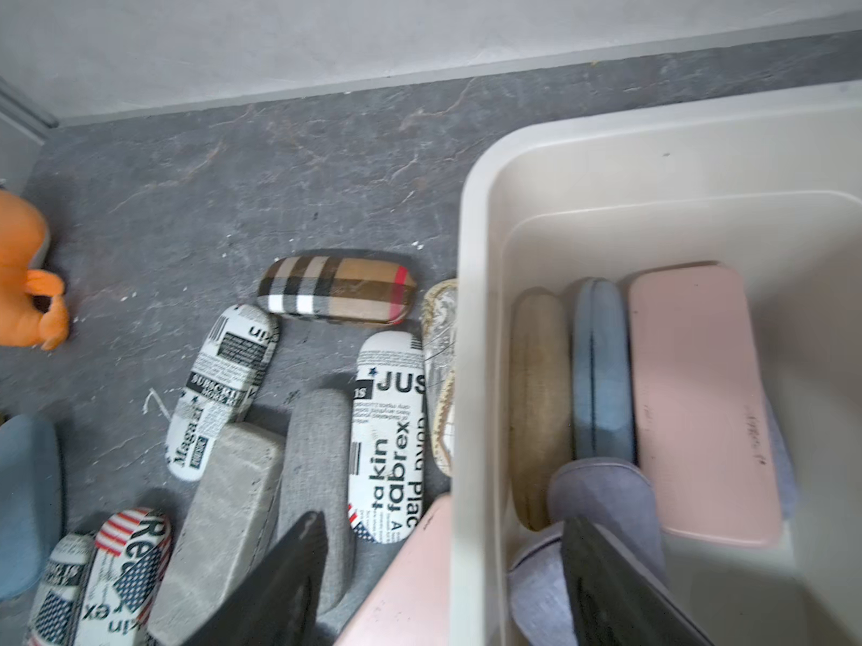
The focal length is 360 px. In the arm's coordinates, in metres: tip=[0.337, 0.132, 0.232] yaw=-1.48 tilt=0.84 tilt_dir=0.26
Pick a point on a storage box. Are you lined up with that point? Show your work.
Storage box: at (821, 187)
Spot straight below the gripper: (472, 511)
Gap right in the image ≈ 0.178 m
Gap up in the image ≈ 0.141 m
Image right, in the arm's axes = (cos(yaw), sin(yaw)) = (cos(-1.48), sin(-1.48)) = (0.091, -0.996)
Image up, in the arm's axes = (-sin(yaw), cos(yaw)) = (0.996, 0.091)
Move = gap right × image right + gap up × image up = 0.178 × (0.091, -0.996) + 0.141 × (0.996, 0.091) = (0.157, -0.164) m
Goal = tip + move = (0.337, 0.132) + (0.157, -0.164) = (0.494, -0.032) m
Length of the move = √(0.157² + (-0.164)²) = 0.227 m
Lined up (within 0.02 m)? 0.227 ≥ 0.02, so no
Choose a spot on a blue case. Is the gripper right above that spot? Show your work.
Blue case: at (602, 382)
Spot straight below the gripper: (472, 511)
Gap right in the image ≈ 0.075 m
Gap up in the image ≈ 0.065 m
Image right, in the arm's axes = (cos(yaw), sin(yaw)) = (cos(-1.48), sin(-1.48)) = (0.091, -0.996)
Image up, in the arm's axes = (-sin(yaw), cos(yaw)) = (0.996, 0.091)
Move = gap right × image right + gap up × image up = 0.075 × (0.091, -0.996) + 0.065 × (0.996, 0.091) = (0.072, -0.069) m
Goal = tip + move = (0.337, 0.132) + (0.072, -0.069) = (0.409, 0.063) m
Length of the move = √(0.072² + (-0.069)²) = 0.100 m
Lined up (within 0.02 m)? 0.100 ≥ 0.02, so no
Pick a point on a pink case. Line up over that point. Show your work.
Pink case: at (702, 436)
Spot straight below the gripper: (472, 511)
Gap right in the image ≈ 0.130 m
Gap up in the image ≈ 0.033 m
Image right, in the arm's axes = (cos(yaw), sin(yaw)) = (cos(-1.48), sin(-1.48)) = (0.091, -0.996)
Image up, in the arm's axes = (-sin(yaw), cos(yaw)) = (0.996, 0.091)
Move = gap right × image right + gap up × image up = 0.130 × (0.091, -0.996) + 0.033 × (0.996, 0.091) = (0.045, -0.126) m
Goal = tip + move = (0.337, 0.132) + (0.045, -0.126) = (0.382, 0.006) m
Length of the move = √(0.045² + (-0.126)²) = 0.134 m
Lined up before the move (within 0.02 m)? 0.134 ≥ 0.02, so no
